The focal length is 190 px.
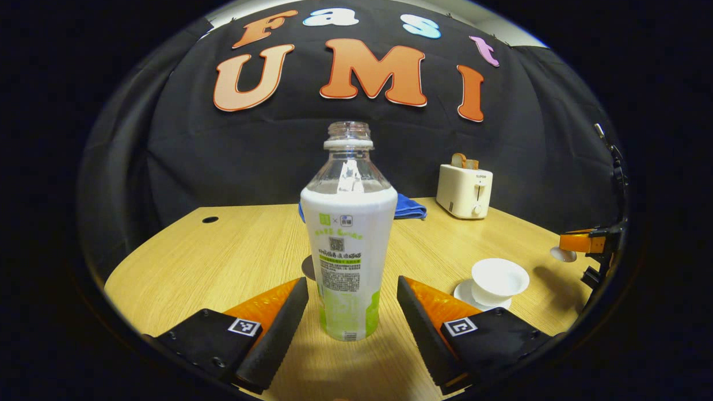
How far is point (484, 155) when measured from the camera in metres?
0.720

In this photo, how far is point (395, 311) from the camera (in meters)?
0.187

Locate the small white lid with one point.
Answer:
(562, 254)

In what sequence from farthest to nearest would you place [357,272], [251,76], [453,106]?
1. [453,106]
2. [251,76]
3. [357,272]

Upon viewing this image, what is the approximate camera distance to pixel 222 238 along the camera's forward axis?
1.130 ft

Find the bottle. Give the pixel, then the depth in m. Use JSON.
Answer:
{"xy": [349, 244], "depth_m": 0.100}

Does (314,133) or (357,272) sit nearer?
(357,272)

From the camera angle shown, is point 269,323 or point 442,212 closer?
point 269,323

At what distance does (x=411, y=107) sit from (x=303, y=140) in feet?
1.358

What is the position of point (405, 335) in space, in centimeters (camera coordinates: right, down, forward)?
(5.6, 16.9, 14.5)

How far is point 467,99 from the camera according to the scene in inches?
22.89

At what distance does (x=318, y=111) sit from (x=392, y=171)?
0.361 meters

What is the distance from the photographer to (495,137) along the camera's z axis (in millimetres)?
685

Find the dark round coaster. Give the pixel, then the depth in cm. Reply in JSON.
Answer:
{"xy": [308, 268], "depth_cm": 27.8}

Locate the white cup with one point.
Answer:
(499,279)

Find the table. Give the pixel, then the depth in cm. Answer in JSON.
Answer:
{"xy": [236, 256], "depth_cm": 28.6}

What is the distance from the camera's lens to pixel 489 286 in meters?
0.152

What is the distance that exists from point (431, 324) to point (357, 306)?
61 mm

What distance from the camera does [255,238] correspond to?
36.9 cm

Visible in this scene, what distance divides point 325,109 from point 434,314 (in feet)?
2.099

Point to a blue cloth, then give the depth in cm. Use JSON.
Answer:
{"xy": [410, 207], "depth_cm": 53.8}

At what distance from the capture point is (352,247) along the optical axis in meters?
0.101

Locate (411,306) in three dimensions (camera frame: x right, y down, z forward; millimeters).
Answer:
(39, 84, 104)
